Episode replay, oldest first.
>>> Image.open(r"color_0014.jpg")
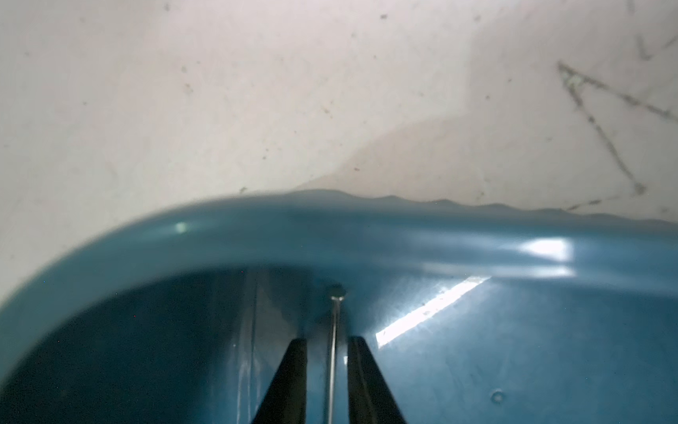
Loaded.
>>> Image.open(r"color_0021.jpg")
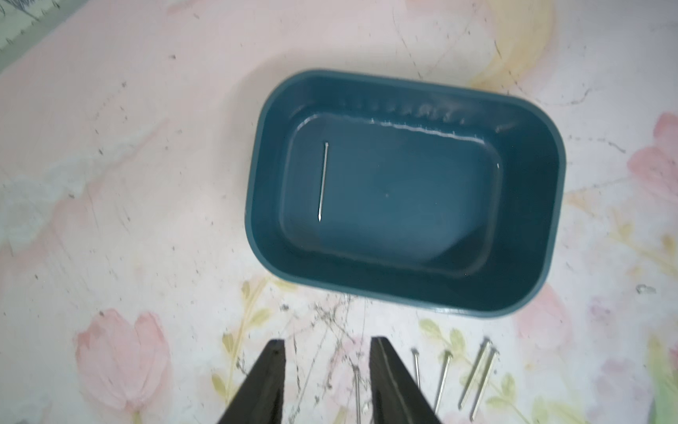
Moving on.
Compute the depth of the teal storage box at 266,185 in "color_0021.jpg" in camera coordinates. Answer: Its depth is about 23.9 cm.
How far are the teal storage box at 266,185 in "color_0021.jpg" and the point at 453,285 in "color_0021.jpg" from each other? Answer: I'd say 19.6 cm.
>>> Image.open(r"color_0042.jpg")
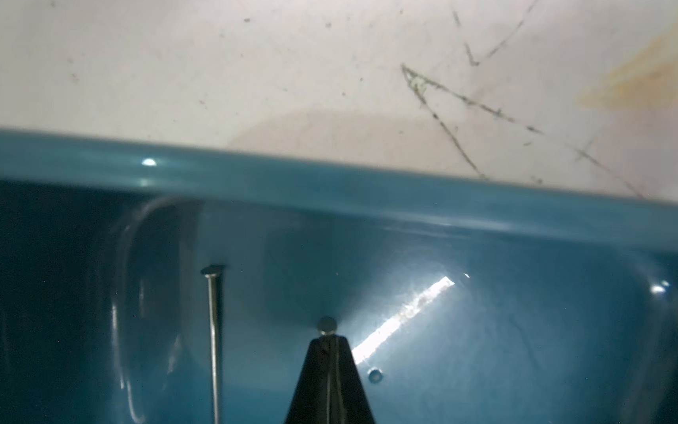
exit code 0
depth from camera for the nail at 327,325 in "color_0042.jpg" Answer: Around 10.6 cm.
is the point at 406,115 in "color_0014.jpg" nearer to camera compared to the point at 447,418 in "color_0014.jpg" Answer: Yep
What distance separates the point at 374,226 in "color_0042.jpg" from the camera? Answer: Approximately 9.7 cm.
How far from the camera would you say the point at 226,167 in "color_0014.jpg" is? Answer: The depth is 8.8 cm.
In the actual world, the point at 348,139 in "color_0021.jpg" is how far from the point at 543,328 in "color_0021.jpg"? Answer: I get 26.7 cm.
